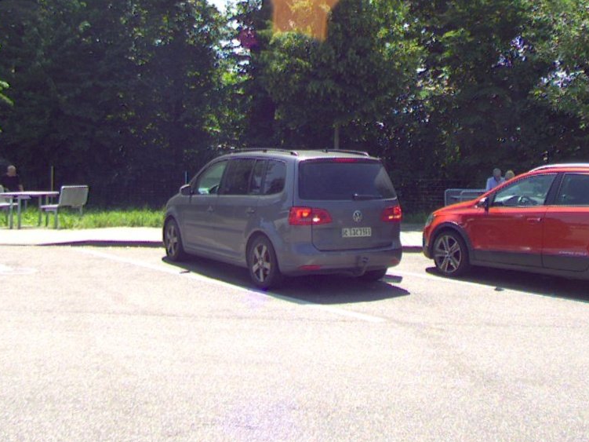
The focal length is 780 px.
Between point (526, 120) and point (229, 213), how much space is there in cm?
1672

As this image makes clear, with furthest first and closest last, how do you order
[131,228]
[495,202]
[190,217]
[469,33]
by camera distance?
[469,33] → [131,228] → [190,217] → [495,202]

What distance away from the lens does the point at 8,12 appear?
2596 centimetres

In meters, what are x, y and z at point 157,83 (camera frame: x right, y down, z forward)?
(-4.85, -4.63, 26.91)

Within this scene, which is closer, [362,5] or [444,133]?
[362,5]

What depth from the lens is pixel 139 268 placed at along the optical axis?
414 inches

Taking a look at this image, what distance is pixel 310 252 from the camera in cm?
875

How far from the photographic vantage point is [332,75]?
59.3 ft

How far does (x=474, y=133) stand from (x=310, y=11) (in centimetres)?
855

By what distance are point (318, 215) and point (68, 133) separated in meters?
19.1

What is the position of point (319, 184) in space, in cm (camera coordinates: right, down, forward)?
(32, -47, 1030)

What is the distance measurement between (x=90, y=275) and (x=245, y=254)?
202 cm

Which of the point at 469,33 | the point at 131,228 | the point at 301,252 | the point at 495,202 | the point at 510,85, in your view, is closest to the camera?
the point at 301,252

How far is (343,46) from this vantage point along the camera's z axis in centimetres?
1784

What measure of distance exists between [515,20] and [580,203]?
1948 cm

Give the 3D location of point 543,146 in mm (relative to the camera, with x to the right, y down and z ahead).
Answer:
(7374, -2165, 23639)

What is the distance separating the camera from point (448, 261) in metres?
10.7

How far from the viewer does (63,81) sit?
26.5 meters

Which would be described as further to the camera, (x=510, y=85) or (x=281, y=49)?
(x=510, y=85)

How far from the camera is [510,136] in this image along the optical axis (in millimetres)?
25300

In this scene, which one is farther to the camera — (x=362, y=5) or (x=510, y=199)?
(x=362, y=5)

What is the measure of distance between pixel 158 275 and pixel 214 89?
58.2 ft

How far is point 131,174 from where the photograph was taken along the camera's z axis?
27.5 metres
